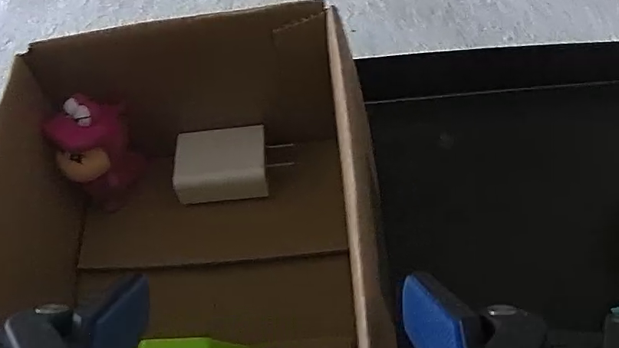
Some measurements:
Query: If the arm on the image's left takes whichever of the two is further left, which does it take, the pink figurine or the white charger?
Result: the pink figurine
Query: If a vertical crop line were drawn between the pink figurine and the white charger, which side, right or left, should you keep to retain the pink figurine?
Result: left
